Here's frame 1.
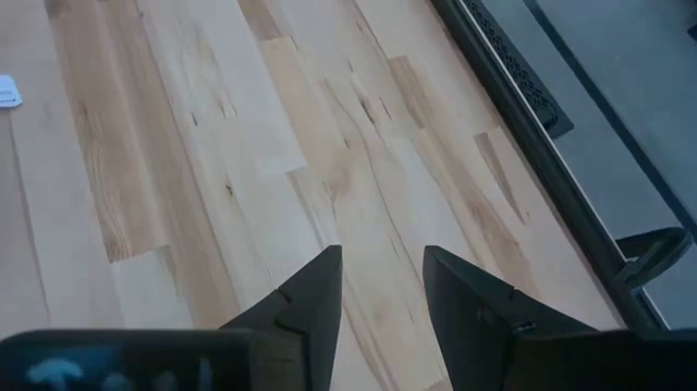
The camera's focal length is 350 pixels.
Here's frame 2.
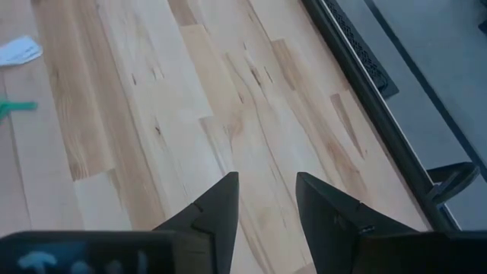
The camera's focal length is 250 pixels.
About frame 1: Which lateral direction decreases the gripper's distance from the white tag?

left

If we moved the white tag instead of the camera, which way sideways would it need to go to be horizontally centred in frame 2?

right

